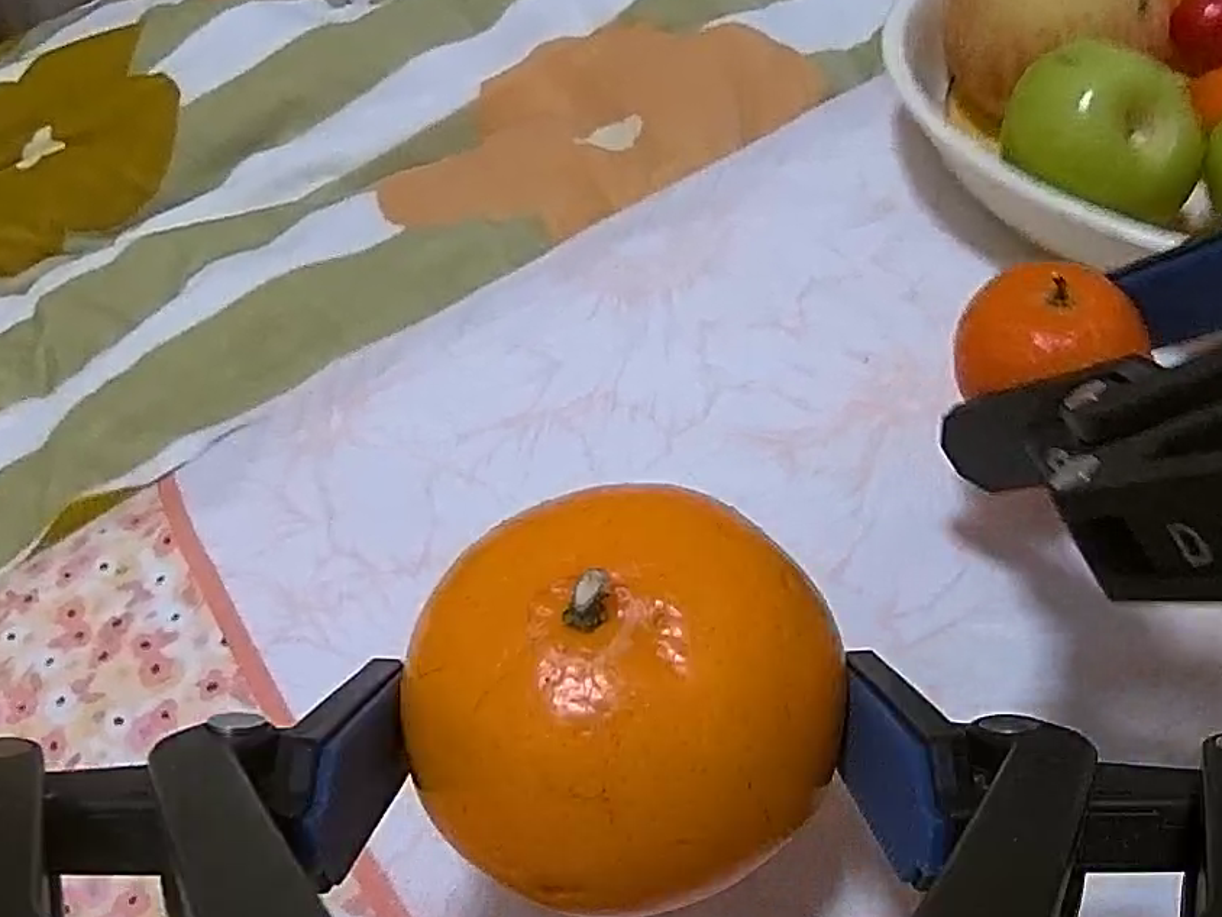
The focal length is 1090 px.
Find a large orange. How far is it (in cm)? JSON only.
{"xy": [624, 700], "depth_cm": 12.0}
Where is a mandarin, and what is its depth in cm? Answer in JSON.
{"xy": [1044, 331], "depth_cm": 18.7}
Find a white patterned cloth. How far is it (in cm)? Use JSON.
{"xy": [672, 357], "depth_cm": 26.9}
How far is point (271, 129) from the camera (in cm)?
71.0
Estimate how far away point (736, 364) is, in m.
0.264
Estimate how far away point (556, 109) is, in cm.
68.6
